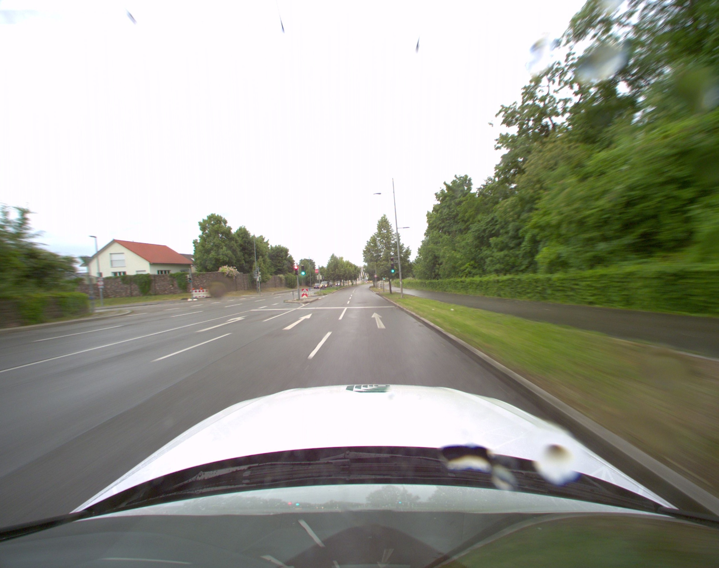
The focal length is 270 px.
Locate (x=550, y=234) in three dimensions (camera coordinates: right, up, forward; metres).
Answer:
(9.84, 2.49, 14.23)

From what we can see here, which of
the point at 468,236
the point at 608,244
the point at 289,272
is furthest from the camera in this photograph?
the point at 289,272

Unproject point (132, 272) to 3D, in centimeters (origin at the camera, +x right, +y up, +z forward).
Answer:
(-3659, 152, 4248)

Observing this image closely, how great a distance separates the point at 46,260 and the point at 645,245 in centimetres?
2649

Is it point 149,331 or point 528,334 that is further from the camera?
point 149,331

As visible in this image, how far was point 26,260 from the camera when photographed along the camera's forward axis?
13.3m

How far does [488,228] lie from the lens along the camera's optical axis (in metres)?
21.5

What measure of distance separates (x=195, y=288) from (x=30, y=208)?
75.0 feet

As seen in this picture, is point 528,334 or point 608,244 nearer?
point 528,334

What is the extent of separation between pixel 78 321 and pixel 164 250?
147ft

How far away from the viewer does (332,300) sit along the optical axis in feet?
72.0

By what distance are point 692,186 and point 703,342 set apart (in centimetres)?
868

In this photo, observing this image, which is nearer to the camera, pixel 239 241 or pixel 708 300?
pixel 708 300

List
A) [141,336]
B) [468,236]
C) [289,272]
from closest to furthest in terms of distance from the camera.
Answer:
[141,336]
[468,236]
[289,272]

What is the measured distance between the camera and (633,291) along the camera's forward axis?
26.3 ft

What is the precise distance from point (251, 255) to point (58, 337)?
48626 millimetres

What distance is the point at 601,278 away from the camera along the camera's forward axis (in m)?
9.40

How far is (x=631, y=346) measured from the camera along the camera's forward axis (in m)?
4.05

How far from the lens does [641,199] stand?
29.8 ft

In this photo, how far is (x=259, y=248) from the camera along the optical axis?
2232 inches

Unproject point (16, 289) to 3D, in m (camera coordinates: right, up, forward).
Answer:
(-15.07, -0.33, 11.66)

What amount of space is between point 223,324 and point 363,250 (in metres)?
23.8

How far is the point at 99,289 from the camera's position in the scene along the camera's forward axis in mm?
35194
